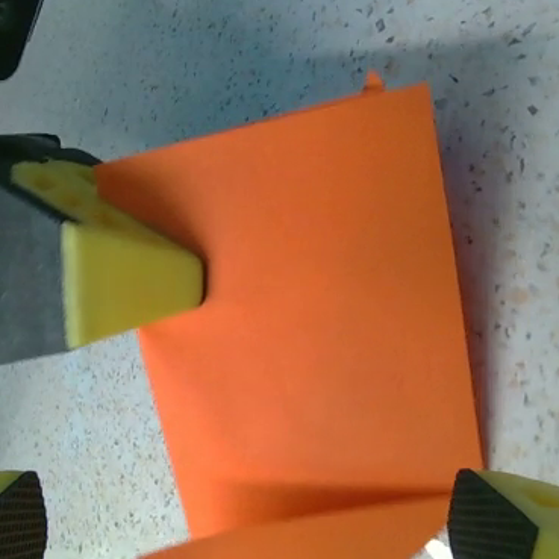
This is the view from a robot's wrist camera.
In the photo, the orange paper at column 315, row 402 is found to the right of the gripper.
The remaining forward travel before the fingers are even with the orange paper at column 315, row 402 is 6 cm.
